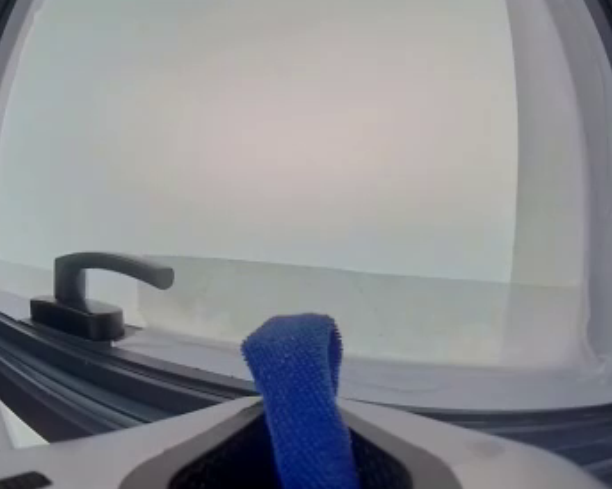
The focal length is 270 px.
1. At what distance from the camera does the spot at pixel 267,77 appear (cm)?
16.8 cm
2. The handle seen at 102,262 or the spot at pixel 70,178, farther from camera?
The spot at pixel 70,178
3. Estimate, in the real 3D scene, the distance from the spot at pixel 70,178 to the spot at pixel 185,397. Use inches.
9.8 in
